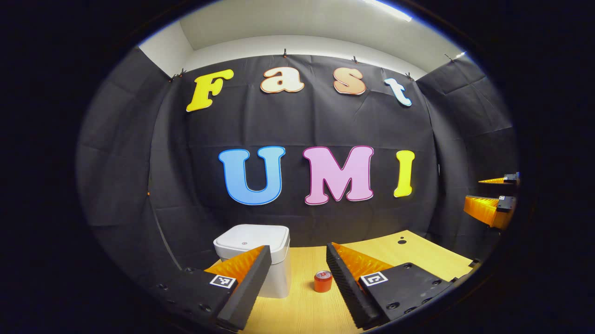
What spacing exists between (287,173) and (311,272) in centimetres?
54.0

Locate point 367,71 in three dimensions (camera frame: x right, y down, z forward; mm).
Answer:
(470, -759, 697)

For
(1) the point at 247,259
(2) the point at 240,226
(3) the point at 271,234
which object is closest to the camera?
(1) the point at 247,259

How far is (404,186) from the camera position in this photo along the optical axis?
2.288 feet

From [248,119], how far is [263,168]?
0.289 m

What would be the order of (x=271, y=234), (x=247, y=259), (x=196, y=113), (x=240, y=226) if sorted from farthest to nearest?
(x=196, y=113), (x=240, y=226), (x=271, y=234), (x=247, y=259)

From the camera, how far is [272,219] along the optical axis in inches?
28.35

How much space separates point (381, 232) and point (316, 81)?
3.525ft

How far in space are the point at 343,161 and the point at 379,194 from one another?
294 millimetres

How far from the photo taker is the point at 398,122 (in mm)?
694

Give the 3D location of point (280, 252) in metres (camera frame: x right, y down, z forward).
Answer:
(-0.043, 0.232, 0.323)

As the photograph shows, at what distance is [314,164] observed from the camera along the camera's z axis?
68.7 cm

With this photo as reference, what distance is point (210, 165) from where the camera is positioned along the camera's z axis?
2.206ft

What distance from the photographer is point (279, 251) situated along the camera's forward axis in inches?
12.61

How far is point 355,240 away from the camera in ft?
2.445

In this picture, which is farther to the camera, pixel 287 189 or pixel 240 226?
pixel 287 189

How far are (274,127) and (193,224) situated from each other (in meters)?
0.782

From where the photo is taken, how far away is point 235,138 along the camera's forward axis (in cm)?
67.5

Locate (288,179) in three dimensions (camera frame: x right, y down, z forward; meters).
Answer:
(-0.043, 0.045, 0.697)

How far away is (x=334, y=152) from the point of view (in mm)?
688

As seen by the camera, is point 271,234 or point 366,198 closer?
point 271,234

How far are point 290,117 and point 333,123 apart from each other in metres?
0.211

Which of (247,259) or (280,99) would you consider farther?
(280,99)
